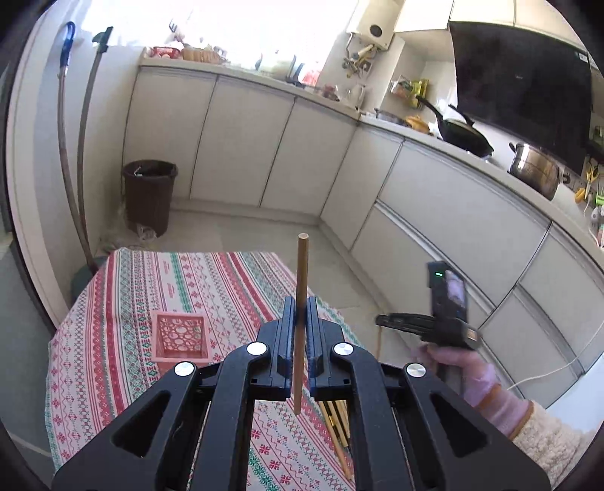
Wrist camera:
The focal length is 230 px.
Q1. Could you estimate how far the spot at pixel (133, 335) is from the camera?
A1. 29.7 centimetres from the camera.

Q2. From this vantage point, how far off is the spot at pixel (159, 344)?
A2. 23.6 centimetres.

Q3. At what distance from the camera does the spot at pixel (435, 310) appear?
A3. That's 24.0 centimetres.

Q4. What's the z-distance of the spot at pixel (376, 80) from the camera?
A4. The camera is 138.1 centimetres from the spot at pixel (376, 80).

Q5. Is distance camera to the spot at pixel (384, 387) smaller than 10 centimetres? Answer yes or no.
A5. Yes.

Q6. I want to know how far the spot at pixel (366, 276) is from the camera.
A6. It's 112.2 centimetres away.

